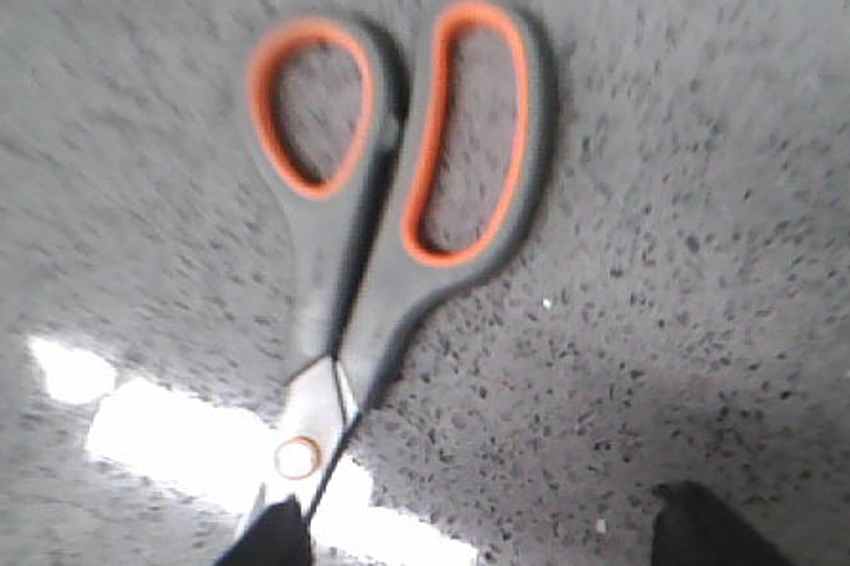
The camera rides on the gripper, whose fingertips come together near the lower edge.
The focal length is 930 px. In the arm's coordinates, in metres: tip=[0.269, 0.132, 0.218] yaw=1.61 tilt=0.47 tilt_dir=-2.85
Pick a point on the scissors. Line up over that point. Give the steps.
Scissors: pixel (370, 273)
Going straight down, the gripper lands at: (549, 481)
Gap right in the picture ≈ -0.041 m
Gap up in the picture ≈ 0.052 m
Picture right, in the arm's axes = (cos(yaw), sin(yaw)) = (cos(1.61), sin(1.61)) = (-0.039, 0.999)
Picture up, in the arm's axes = (-sin(yaw), cos(yaw)) = (-0.999, -0.039)
Move = gap right * picture right + gap up * picture up = -0.041 * (-0.039, 0.999) + 0.052 * (-0.999, -0.039) = (-0.050, -0.043) m
Target = tip + move = (0.269, 0.132) + (-0.050, -0.043) = (0.219, 0.089) m
Length of the move = sqrt((-0.050)^2 + (-0.043)^2) = 0.066 m
Already lined up (within 0.02 m)? 0.066 >= 0.02, so no
